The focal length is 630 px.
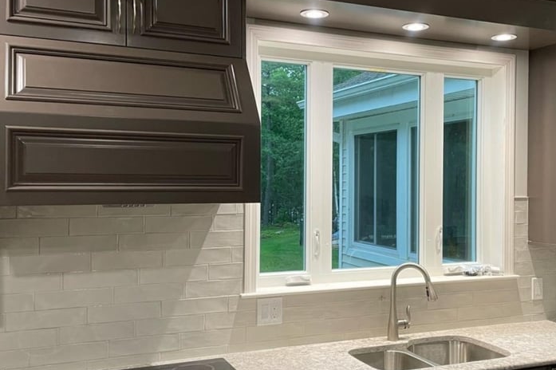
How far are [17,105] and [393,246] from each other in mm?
2005

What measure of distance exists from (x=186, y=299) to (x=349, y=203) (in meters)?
0.99

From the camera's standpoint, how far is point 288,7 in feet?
8.73

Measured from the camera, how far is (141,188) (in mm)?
2169

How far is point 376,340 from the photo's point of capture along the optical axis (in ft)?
9.69

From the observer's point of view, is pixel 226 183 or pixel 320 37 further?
pixel 320 37

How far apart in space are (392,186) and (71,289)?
1678mm

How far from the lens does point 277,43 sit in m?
2.89

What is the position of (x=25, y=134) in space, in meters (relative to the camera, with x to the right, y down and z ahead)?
(-0.79, -0.16, 2.01)

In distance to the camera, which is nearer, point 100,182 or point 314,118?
point 100,182

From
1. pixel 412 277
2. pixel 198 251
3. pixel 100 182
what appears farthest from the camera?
pixel 412 277

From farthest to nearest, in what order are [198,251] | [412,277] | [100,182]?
[412,277] > [198,251] > [100,182]

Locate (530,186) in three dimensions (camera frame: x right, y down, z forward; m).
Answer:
(1.37, 0.01, 3.35)

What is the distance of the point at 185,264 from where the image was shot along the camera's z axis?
2685 mm

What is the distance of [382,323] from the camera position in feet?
9.88

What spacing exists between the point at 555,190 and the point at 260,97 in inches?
62.8

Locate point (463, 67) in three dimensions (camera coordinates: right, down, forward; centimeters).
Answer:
(99, -63, 332)

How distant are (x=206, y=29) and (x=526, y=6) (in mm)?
1517

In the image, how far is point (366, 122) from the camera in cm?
324

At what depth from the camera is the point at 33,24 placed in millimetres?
2160

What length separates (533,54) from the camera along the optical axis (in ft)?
11.0

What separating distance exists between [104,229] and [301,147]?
1.02 meters

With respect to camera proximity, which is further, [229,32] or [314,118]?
[314,118]
